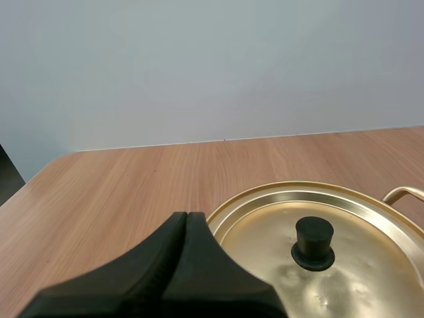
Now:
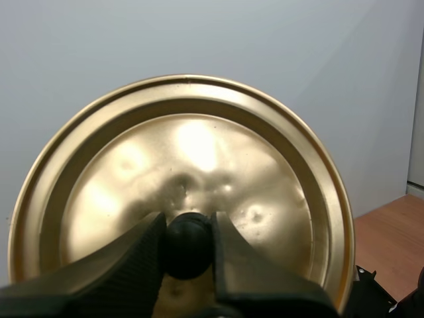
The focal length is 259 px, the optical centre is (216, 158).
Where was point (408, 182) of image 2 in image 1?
out of view
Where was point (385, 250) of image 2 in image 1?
out of view
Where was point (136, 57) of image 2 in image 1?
out of view
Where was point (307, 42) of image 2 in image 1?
out of view
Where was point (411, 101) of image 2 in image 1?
out of view
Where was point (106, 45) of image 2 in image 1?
out of view
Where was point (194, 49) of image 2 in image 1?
out of view
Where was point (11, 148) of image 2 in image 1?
out of view
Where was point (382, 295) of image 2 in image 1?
out of view
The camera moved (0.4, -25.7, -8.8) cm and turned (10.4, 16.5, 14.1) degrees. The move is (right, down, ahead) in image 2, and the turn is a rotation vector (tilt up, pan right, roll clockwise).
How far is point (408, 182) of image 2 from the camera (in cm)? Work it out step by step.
In image 1: out of view, so can't triangulate
Depth ≈ 73.8 cm
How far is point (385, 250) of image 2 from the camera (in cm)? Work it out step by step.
In image 1: out of view, so can't triangulate
Depth ≈ 58.9 cm
